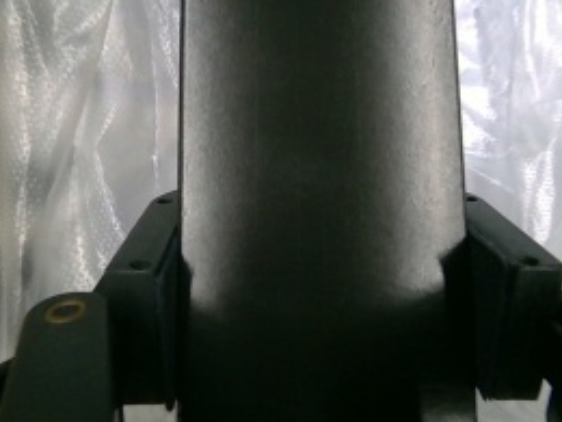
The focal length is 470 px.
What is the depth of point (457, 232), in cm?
8.0
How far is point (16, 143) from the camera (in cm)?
12.4
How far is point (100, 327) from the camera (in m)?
0.063
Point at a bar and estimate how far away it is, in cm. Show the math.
Location: (318, 146)
Edges: (184, 188), (463, 188)
Apparent size = 463 − 184 = 279 px
Real size ≈ 4.8 cm
Distance from the camera = focal length × real size ÷ apparent size = 470 × 4.8 ÷ 279 = 8.1 cm
